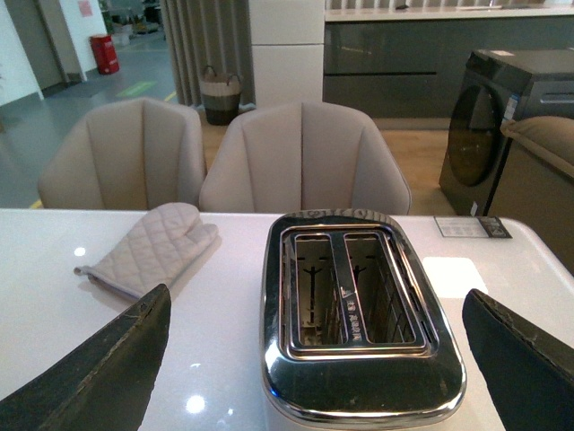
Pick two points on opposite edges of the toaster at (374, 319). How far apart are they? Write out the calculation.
True size ≈ 14.8 cm
Edges: (261, 319), (446, 319)
Size in the image = 446 - 261 = 185 px
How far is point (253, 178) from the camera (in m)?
0.894
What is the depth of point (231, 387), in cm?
43.9
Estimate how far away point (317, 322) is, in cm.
45.1
